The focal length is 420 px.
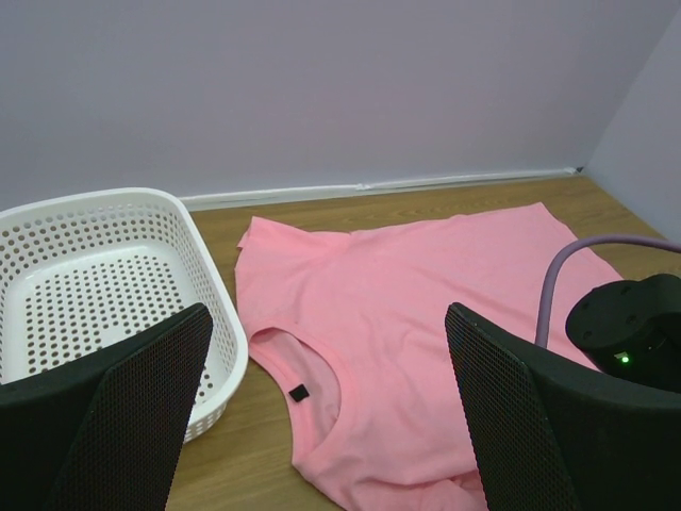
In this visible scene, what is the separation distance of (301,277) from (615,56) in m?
0.730

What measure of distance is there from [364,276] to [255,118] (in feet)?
0.964

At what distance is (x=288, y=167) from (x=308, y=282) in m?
0.241

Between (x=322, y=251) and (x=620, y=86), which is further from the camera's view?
(x=620, y=86)

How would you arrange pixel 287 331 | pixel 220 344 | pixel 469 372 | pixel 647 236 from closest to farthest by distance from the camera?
pixel 469 372
pixel 220 344
pixel 287 331
pixel 647 236

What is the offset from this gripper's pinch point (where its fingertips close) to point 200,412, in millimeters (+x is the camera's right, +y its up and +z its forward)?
(-115, -111, 199)

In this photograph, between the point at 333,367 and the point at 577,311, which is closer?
the point at 577,311

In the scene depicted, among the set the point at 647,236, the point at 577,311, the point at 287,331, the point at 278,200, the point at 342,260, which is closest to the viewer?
the point at 577,311

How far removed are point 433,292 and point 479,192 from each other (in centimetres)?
31.7

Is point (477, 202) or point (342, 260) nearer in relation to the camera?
point (342, 260)

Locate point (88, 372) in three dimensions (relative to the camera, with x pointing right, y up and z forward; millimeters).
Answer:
(-52, -23, 85)

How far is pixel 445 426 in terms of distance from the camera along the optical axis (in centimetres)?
45.0

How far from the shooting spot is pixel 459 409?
1.534 feet

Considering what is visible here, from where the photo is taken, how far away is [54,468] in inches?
2.75

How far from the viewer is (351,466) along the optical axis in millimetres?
406

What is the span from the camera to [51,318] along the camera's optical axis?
1.567 ft

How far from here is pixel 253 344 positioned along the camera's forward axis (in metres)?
0.495

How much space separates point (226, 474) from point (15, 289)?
347 millimetres

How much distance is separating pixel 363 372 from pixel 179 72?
0.461 meters

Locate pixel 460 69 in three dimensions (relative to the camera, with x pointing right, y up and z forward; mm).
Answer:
(196, 322, 695)

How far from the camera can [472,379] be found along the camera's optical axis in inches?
4.71

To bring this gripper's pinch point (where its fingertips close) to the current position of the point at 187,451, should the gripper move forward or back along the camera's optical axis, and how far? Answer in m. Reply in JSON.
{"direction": "forward", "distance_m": 0.249}

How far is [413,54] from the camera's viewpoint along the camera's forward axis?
65.0 cm

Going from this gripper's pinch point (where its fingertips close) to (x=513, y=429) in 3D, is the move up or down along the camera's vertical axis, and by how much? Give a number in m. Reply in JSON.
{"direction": "down", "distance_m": 0.021}

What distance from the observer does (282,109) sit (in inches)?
25.27

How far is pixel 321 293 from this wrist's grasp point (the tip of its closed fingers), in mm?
421

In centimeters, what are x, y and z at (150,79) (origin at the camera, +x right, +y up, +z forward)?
(-25.8, 24.3, 55.1)
